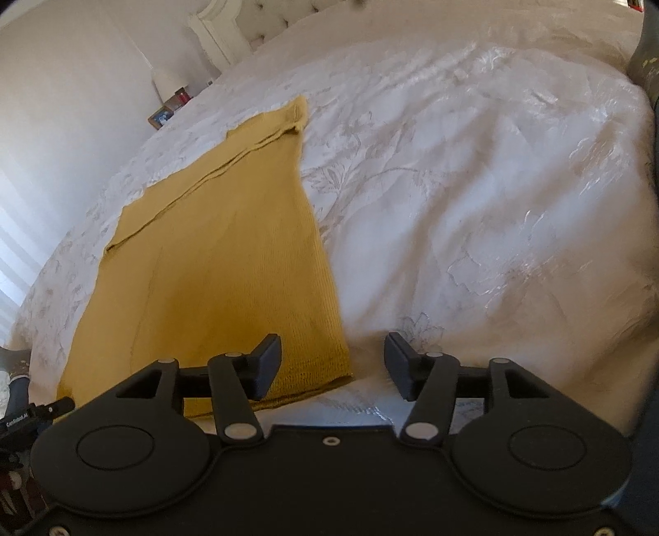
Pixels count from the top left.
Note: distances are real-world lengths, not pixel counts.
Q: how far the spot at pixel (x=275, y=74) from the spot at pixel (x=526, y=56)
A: 66.2 centimeters.
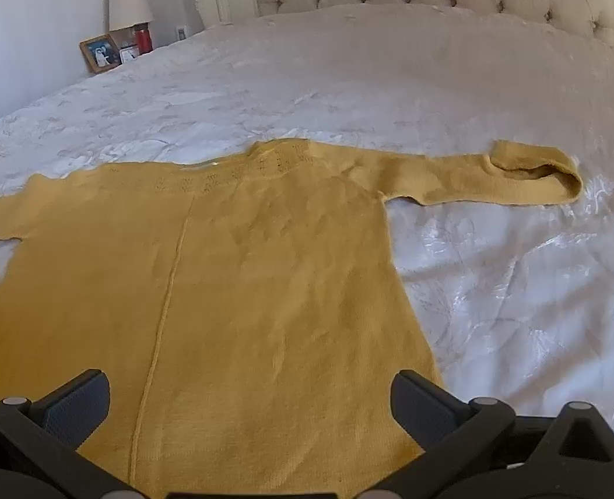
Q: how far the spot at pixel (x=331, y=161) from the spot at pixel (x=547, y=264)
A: 26.2 centimeters.
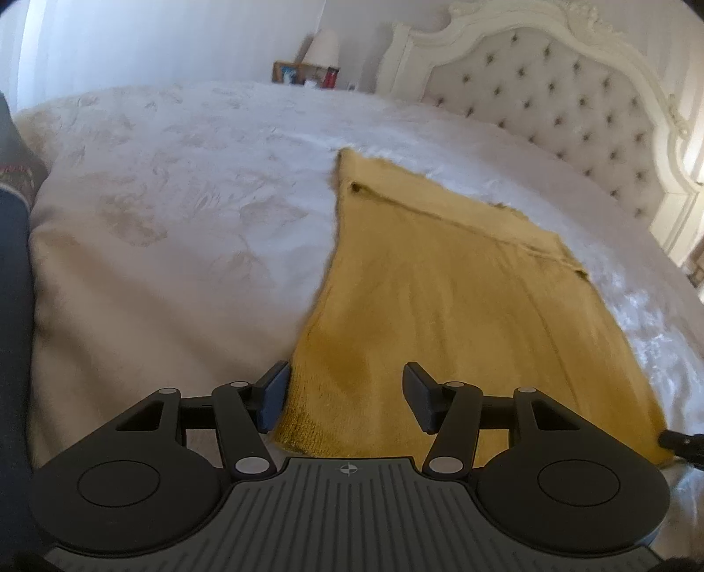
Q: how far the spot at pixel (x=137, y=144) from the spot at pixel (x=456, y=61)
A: 138.8 centimeters.
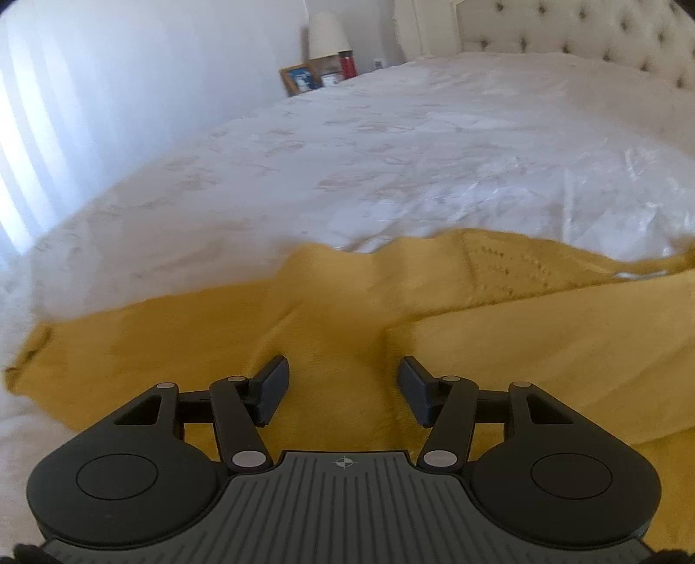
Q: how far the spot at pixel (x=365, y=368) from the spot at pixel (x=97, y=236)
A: 36.3 centimeters.
